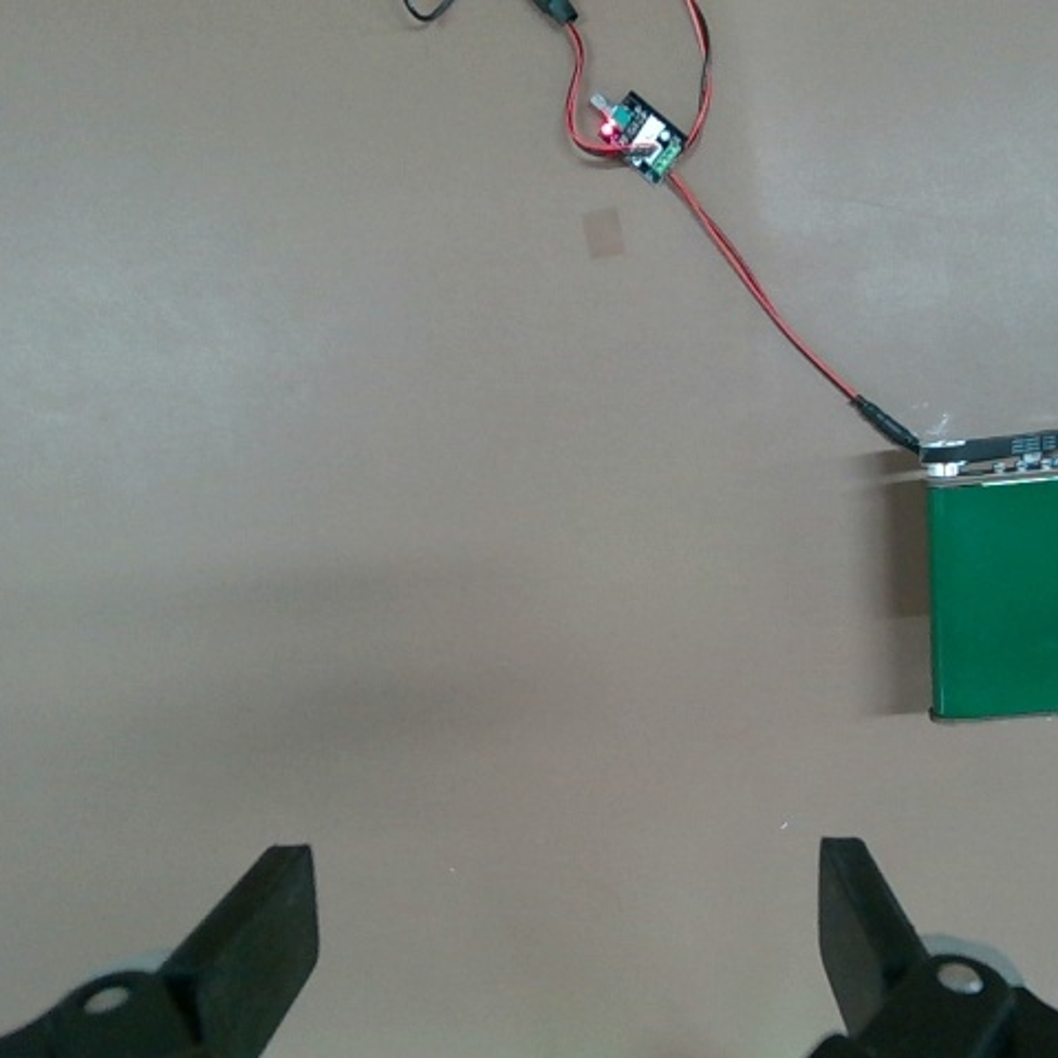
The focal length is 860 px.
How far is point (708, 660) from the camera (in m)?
0.605
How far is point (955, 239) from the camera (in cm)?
55.3
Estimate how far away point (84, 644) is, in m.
0.608
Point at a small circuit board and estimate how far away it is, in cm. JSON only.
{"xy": [631, 122], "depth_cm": 53.8}
